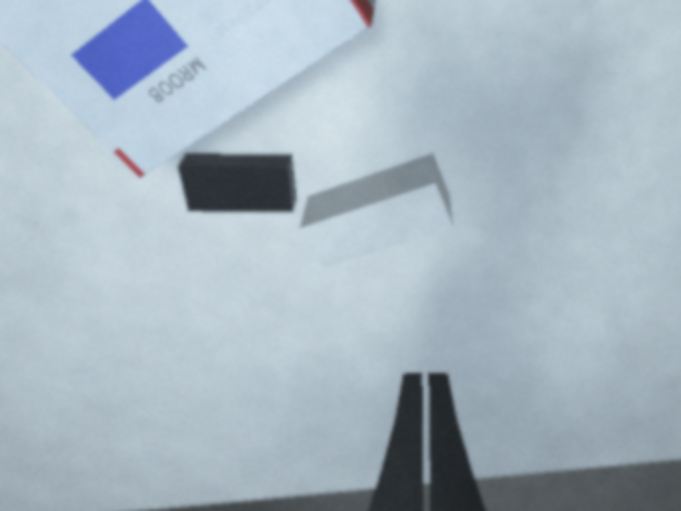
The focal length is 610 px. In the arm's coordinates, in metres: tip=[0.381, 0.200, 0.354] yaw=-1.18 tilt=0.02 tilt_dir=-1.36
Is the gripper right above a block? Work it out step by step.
Block: at (377, 212)
Where the gripper would land: (413, 30)
Error right in the image: about -0.025 m
Error up in the image: about -0.097 m
Image right, in the arm's axes = (cos(yaw), sin(yaw)) = (cos(-1.18), sin(-1.18)) = (0.381, -0.925)
Image up, in the arm's axes = (-sin(yaw), cos(yaw)) = (0.925, 0.381)
Move = error right * image right + error up * image up = -0.025 * (0.381, -0.925) + (-0.097) * (0.925, 0.381) = (-0.099, -0.014) m
New position = tip + move = (0.381, 0.200) + (-0.099, -0.014) = (0.282, 0.186) m
Distance to move = sqrt((-0.099)^2 + (-0.014)^2) = 0.100 m
Lined up (within 0.02 m)? 0.100 >= 0.02, so no
